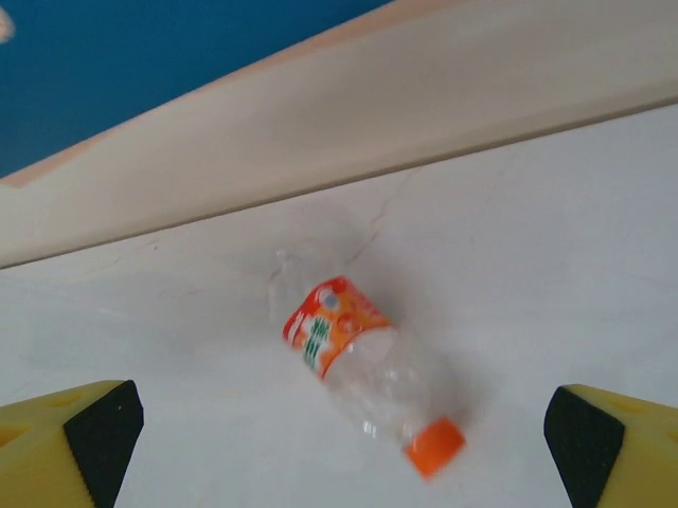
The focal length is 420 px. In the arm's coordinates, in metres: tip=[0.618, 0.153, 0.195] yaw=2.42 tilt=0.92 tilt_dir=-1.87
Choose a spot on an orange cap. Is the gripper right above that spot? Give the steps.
Orange cap: pixel (434, 447)
Where the gripper would land: (484, 404)
Error right in the image ≈ -0.020 m
Error up in the image ≈ -0.020 m
Image right, in the arm's axes = (cos(yaw), sin(yaw)) = (cos(2.42), sin(2.42)) = (-0.751, 0.661)
Image up, in the arm's axes = (-sin(yaw), cos(yaw)) = (-0.661, -0.751)
Move = error right × image right + error up × image up = -0.020 × (-0.751, 0.661) + (-0.020) × (-0.661, -0.751) = (0.028, 0.002) m
New position = tip + move = (0.618, 0.153) + (0.028, 0.002) = (0.646, 0.155) m
Distance to move = √(0.028² + 0.002²) = 0.028 m
Lined up (within 0.02 m)? 0.028 ≥ 0.02, so no
